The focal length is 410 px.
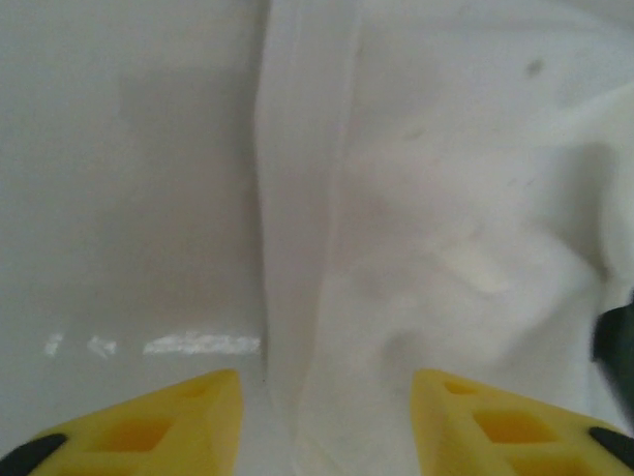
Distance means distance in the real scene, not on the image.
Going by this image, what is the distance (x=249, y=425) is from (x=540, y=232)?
0.112m

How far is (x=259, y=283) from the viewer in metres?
0.112

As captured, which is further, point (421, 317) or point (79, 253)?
point (421, 317)

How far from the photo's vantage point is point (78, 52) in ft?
0.285

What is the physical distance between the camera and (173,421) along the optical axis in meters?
0.070

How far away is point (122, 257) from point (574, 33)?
140 mm

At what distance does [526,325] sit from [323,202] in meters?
0.088

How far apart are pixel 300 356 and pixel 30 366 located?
0.231 feet

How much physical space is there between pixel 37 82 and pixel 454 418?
0.106 m

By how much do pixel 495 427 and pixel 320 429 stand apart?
7.2 cm

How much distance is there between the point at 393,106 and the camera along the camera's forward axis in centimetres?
10.8

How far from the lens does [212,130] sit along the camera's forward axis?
9.8 centimetres

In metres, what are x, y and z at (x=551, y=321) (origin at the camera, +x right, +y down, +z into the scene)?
(0.083, 0.029, 0.142)

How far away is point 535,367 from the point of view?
5.72 inches

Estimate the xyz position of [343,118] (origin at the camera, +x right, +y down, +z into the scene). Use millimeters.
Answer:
(7, -31, 105)

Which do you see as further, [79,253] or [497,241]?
[497,241]

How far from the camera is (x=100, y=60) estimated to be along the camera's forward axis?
0.290 ft

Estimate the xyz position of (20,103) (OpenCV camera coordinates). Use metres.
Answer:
(-0.064, -0.029, 0.087)

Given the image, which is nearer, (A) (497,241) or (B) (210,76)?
(B) (210,76)

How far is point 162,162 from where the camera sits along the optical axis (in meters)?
0.097

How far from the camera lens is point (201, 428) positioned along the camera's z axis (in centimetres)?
6.6
